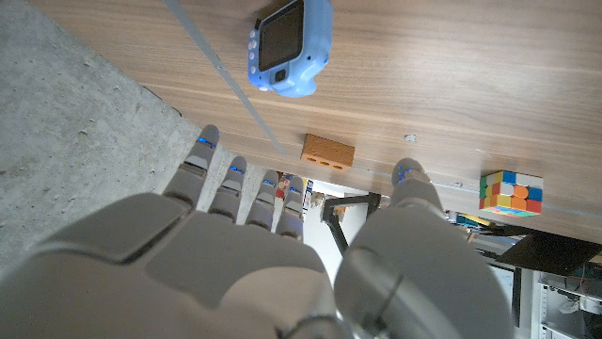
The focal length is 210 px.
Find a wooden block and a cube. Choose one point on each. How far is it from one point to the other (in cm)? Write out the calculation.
Wooden block: pixel (324, 152), depth ≈ 40.2 cm
Cube: pixel (511, 191), depth ≈ 32.8 cm
Difference in the image plane ≈ 29.0 cm
Depth difference = 40.2 - 32.8 = 7.4 cm
Straight-line distance = sqrt(difference in the image plane^2 + depth difference^2) = sqrt(29.0^2 + 7.4^2) = 29.9 cm
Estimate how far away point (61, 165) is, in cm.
31.4
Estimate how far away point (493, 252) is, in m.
1.833
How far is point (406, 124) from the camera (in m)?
0.288
